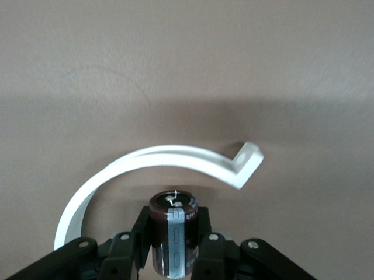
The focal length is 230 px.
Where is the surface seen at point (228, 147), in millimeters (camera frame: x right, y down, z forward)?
(29, 4, 162)

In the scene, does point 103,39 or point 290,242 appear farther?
point 290,242

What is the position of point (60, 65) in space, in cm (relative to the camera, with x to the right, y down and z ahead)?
(-8.8, -5.3, 15.4)

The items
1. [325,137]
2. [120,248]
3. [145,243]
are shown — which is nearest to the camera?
[120,248]

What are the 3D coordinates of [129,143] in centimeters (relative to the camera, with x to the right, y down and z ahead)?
(-4.2, 0.1, 16.3)

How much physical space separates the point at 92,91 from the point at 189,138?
0.246 ft

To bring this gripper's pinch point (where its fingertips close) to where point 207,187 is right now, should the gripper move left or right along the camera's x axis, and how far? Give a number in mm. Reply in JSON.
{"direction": "right", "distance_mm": 24}

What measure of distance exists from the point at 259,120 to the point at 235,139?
0.83 inches

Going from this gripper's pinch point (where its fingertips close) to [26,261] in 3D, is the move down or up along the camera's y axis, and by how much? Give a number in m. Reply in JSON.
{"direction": "down", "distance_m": 0.034}

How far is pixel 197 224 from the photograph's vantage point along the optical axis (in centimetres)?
14.1

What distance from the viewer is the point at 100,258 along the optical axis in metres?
0.108

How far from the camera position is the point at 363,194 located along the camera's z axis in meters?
0.168

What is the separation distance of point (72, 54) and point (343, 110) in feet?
0.625

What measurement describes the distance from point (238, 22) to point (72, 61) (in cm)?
11.4

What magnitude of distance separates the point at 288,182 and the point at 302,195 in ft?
0.052

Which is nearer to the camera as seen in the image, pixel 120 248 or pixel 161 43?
pixel 120 248

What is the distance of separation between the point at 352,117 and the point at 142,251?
0.540 feet

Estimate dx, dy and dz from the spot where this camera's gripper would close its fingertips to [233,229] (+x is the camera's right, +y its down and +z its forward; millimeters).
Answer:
(45, 6, 10)

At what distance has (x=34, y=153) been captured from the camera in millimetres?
165

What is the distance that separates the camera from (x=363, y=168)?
16.4 cm

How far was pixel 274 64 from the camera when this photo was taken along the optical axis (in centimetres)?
15.2

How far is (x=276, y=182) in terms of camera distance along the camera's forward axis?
0.547 feet

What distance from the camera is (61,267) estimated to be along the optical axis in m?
0.094

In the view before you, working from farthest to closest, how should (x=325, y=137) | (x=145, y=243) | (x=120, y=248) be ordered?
(x=325, y=137), (x=145, y=243), (x=120, y=248)

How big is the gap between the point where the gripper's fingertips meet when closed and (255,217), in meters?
0.062

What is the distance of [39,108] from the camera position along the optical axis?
15.9 centimetres

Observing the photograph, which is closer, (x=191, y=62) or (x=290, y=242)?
(x=191, y=62)
